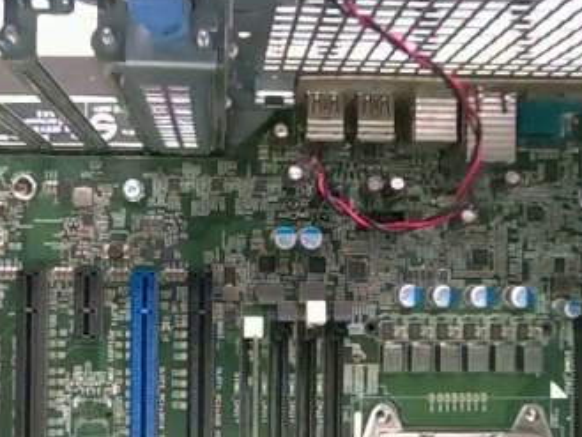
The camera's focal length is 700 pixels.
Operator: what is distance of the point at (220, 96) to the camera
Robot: ~18.4 centimeters
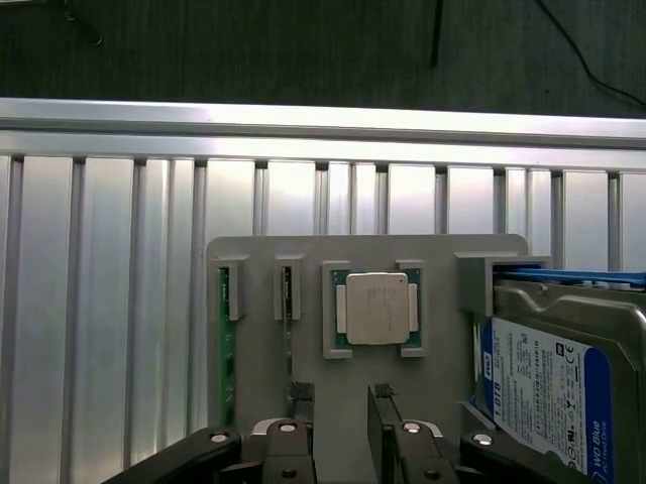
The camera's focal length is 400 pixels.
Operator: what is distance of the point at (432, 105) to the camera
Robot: ~113.2 centimeters
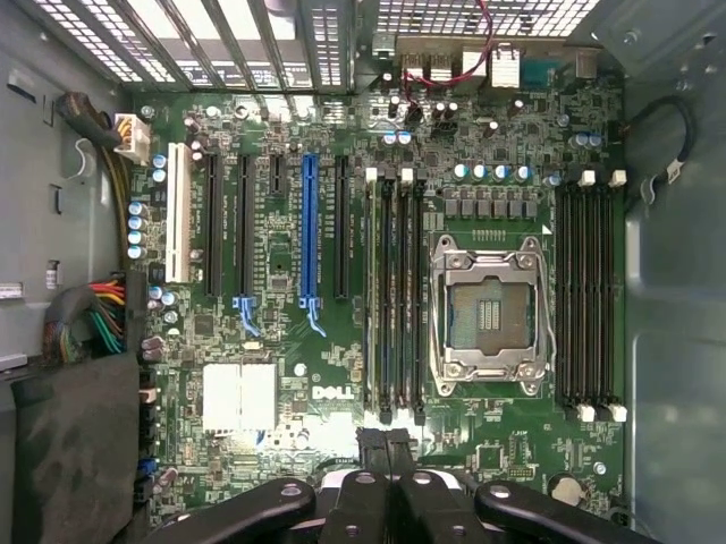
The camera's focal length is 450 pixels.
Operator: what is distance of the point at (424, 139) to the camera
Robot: ~29.1 centimeters
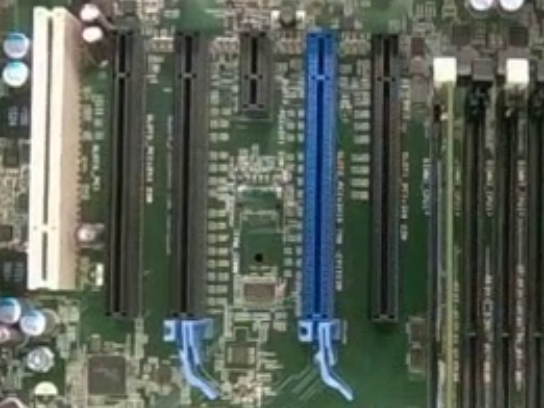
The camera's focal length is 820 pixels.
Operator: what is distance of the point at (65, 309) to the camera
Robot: ~27.4 centimeters
